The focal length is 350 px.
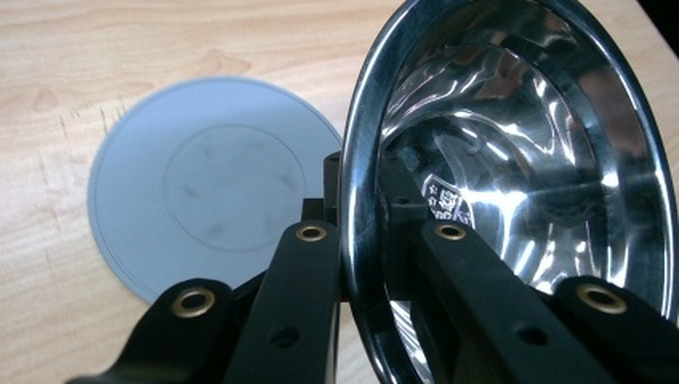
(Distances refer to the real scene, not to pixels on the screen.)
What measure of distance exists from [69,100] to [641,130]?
0.959ft

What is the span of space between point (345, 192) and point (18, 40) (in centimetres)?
24.6

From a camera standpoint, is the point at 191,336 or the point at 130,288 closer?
the point at 191,336

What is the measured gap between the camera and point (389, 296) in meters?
0.09

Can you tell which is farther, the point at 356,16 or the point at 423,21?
the point at 356,16

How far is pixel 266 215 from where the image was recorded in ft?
0.70

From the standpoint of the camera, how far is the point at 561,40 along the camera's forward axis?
0.14 meters

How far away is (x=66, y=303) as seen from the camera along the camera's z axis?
0.17 metres

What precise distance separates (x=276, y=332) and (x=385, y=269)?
0.04 meters

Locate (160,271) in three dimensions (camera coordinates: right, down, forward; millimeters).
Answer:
(-97, 43, 187)

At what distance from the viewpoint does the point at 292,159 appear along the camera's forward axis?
0.23m

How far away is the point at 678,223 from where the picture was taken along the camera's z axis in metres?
0.13

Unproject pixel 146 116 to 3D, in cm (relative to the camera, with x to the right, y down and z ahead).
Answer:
(-11.9, -4.7, 21.2)

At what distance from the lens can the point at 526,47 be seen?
0.14 meters

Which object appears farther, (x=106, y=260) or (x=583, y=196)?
(x=106, y=260)

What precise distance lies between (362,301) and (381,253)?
0.01 m

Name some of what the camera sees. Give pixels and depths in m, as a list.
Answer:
- flat round grey disc (202, 180): 0.210 m

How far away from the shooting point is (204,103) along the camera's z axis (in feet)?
0.74
